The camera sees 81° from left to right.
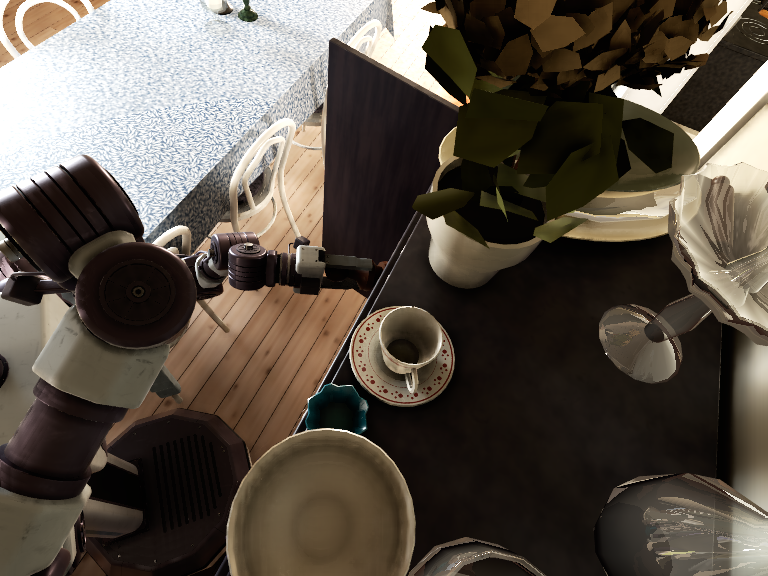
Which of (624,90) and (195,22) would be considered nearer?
(195,22)

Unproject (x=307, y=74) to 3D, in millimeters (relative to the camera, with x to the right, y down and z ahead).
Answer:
(-312, -870, 1842)

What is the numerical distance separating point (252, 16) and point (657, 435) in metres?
2.124

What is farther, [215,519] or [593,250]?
[215,519]

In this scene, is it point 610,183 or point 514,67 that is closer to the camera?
point 514,67

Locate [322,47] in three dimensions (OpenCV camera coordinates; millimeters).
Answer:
(-261, -1021, 1918)

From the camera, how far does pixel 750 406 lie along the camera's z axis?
22.52 inches

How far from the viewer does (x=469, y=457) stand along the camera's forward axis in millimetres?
517

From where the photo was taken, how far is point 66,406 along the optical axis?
0.290 meters

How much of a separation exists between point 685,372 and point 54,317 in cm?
89.6

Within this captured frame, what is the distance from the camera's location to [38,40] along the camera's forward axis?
280.0cm

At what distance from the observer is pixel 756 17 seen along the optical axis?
2445mm

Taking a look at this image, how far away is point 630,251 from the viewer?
70.8cm

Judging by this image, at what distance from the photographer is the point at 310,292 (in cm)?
86.3

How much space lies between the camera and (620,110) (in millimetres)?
337

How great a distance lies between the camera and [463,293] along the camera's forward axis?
2.054 ft

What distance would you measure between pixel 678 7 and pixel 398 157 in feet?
2.728

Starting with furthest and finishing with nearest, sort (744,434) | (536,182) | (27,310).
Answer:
(27,310) > (744,434) > (536,182)

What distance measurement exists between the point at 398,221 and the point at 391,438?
2.765 feet

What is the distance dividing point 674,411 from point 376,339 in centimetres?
39.5

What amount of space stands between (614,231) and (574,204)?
1.445 feet

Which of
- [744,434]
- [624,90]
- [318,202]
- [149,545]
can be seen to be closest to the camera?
[744,434]

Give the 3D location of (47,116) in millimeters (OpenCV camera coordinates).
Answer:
(-1134, -578, 1523)
